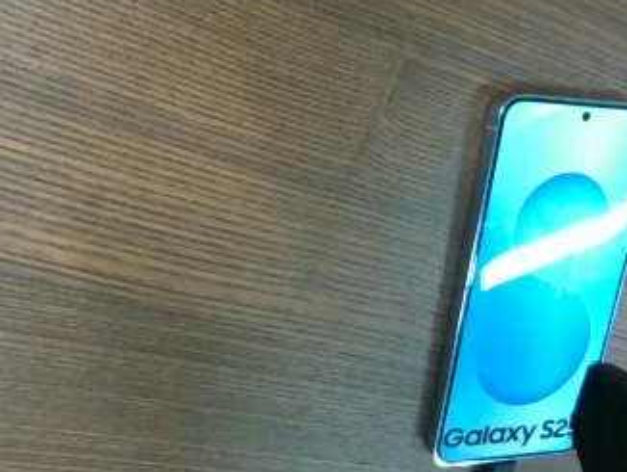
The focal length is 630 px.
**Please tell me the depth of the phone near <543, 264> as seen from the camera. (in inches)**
9.1

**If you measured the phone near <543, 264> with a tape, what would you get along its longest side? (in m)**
0.144

